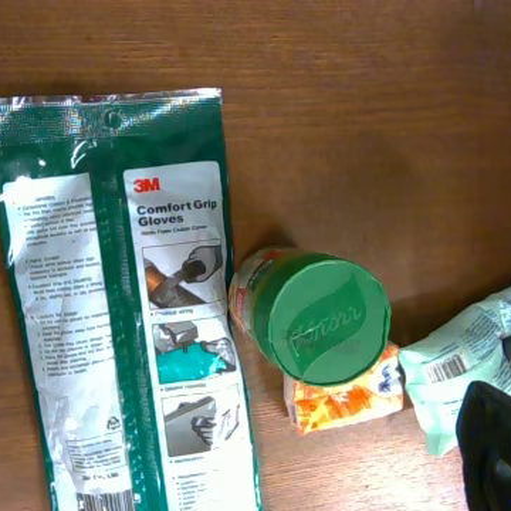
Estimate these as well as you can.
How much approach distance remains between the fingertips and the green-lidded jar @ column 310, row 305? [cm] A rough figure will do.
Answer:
around 12 cm
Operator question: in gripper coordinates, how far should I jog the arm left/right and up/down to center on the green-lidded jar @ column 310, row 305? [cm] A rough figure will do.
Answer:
right: 5 cm, down: 5 cm
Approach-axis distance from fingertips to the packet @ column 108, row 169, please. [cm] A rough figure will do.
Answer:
around 20 cm
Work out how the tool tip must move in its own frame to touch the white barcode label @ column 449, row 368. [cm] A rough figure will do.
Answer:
right: 17 cm, down: 13 cm, forward: 17 cm
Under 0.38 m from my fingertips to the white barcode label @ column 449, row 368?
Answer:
yes
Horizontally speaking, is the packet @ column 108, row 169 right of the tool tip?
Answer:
no
